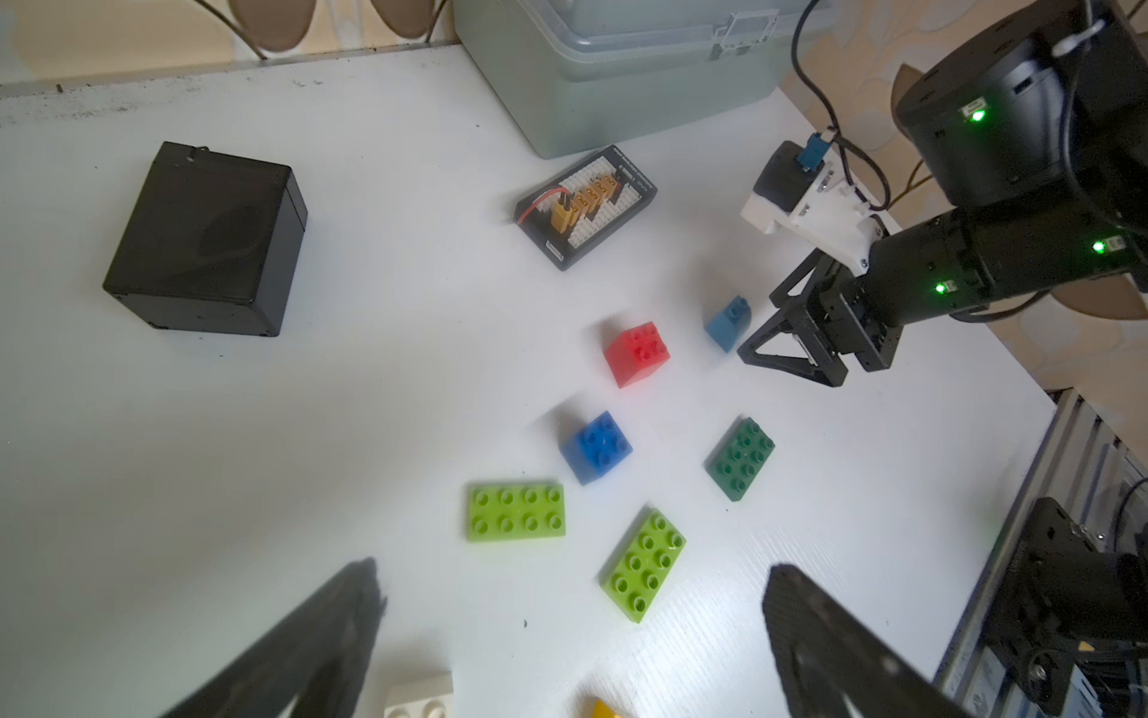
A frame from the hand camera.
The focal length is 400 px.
Please report the distance between the lens and the lime brick.
Answer: about 26.2 centimetres
How long is the lime brick?
Answer: about 6.4 centimetres
